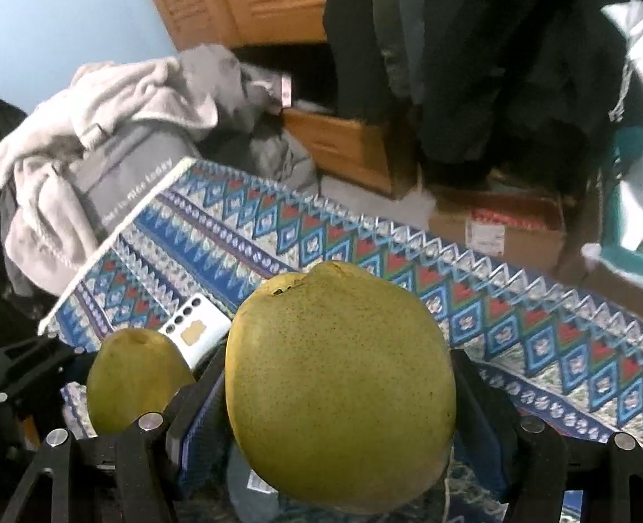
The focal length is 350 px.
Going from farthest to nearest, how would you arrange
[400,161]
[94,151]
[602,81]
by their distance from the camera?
[400,161]
[94,151]
[602,81]

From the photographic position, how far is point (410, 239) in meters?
0.329

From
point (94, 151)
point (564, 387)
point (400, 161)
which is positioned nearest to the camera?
point (564, 387)

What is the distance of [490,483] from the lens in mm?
60

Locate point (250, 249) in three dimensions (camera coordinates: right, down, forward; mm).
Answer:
(-82, -14, 396)

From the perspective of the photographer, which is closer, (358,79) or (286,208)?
(286,208)

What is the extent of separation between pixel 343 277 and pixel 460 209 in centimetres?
66.5

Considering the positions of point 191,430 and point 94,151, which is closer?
point 191,430

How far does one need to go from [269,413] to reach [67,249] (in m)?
0.526

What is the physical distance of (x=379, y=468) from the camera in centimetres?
6.8

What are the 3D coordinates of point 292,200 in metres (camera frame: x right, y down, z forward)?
(-0.034, -0.071, 0.400)

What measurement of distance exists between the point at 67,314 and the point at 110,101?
338 millimetres

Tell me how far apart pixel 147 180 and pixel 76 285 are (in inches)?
8.21

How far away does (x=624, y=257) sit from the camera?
0.279m

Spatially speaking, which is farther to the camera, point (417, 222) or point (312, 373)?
point (417, 222)

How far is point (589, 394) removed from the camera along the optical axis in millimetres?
197

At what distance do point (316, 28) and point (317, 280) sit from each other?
669mm

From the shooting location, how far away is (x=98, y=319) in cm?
40.4

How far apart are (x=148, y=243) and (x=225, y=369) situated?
42.5 centimetres

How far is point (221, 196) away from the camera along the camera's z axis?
0.443 m

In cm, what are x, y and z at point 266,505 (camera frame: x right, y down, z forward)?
(-4.8, 19.9, 23.1)

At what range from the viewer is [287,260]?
37.5 centimetres

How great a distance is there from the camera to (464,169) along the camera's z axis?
0.688 metres
